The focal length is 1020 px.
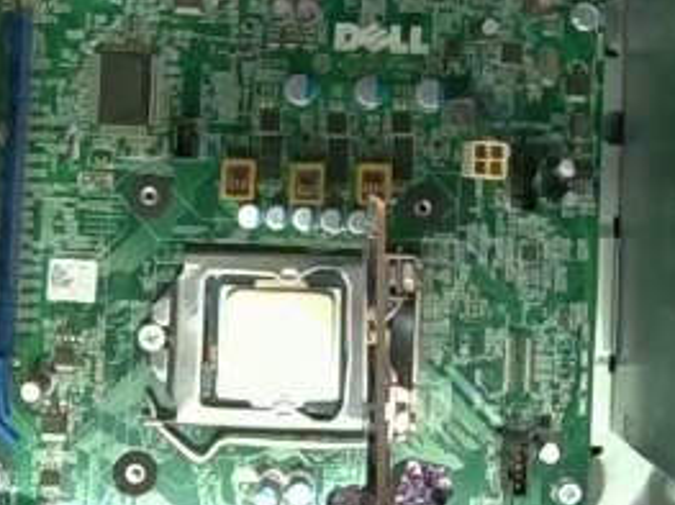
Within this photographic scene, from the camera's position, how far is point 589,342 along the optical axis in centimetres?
29.1

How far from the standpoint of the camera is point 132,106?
275 millimetres

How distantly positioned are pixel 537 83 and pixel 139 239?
119mm

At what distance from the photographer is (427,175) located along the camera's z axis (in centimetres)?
28.4

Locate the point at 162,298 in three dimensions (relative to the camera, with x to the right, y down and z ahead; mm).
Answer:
(-47, 12, 279)

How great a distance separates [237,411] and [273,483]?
0.076ft

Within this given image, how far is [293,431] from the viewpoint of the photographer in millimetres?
286

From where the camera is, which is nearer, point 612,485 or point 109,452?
point 109,452

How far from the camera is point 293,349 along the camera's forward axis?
0.280 m

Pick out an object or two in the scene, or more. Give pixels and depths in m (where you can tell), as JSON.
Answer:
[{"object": "ram", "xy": [378, 321]}, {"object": "processor", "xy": [275, 349], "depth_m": 0.279}]

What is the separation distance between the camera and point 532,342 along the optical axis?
290 millimetres

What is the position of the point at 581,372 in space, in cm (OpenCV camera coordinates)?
(6.8, 3.3, 29.2)

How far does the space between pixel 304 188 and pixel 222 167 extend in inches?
0.90

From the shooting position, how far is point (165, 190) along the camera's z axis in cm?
27.9

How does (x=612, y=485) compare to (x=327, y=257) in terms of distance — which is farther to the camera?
(x=612, y=485)

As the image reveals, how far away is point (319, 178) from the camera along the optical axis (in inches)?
10.87

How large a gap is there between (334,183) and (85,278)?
0.073 metres
